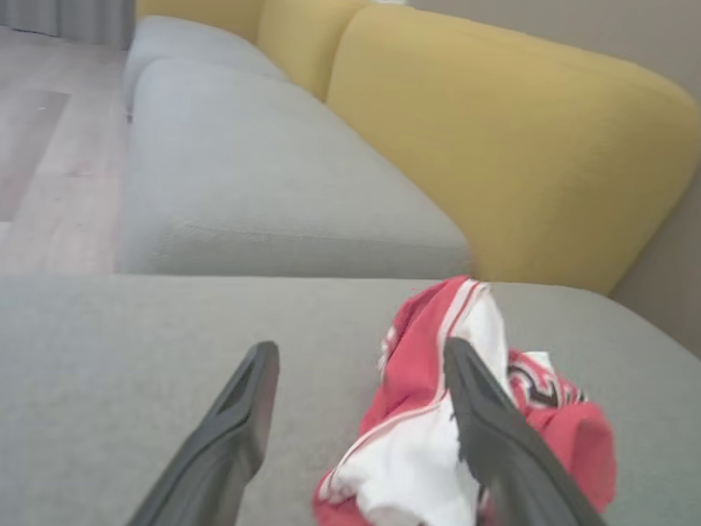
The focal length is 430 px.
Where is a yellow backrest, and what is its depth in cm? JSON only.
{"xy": [535, 130], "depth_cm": 73.0}
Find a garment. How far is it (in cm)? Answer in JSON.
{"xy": [395, 498], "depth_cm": 17.3}
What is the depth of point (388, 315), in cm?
42.6
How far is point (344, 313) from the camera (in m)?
0.41
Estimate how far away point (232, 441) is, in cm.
7.8
